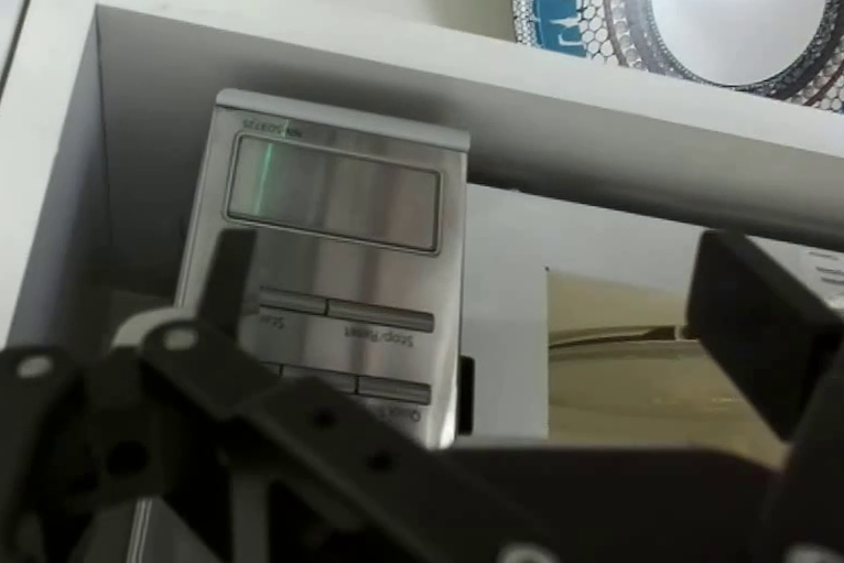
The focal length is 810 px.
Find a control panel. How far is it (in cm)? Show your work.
Location: (346, 271)
Endpoints: (186, 241), (461, 290)
Apparent span = sqrt((461 - 186)^2 + (290 - 241)^2) = 279 px
True span: about 8.7 cm
Depth = focal length * true span / apparent span = 810 * 8.7 / 279 = 25.3 cm
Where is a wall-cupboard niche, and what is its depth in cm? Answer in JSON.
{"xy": [181, 58], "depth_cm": 27.5}
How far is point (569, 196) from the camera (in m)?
0.349
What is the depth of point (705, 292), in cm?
15.6
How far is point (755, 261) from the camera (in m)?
0.142
